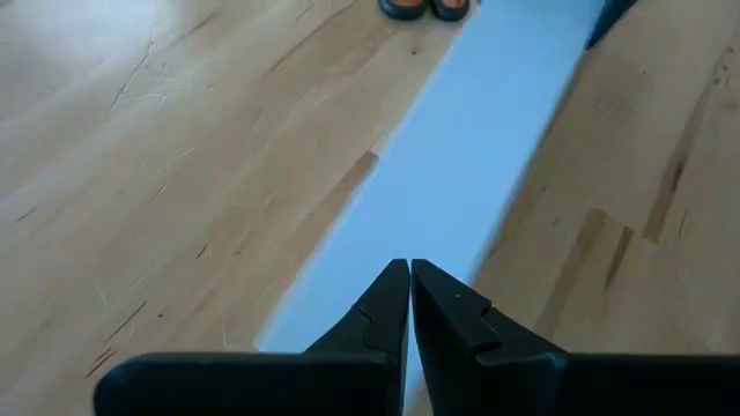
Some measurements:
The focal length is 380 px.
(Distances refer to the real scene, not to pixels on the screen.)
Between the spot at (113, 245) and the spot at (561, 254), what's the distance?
Around 9.6 inches, point to point.
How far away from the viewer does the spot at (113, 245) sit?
It's roughly 7.5 inches from the lens.
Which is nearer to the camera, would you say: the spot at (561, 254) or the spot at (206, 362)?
It looks like the spot at (206, 362) is nearer.
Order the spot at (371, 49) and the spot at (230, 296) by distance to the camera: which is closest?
I'd say the spot at (230, 296).
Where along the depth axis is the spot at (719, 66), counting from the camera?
11.9 inches.
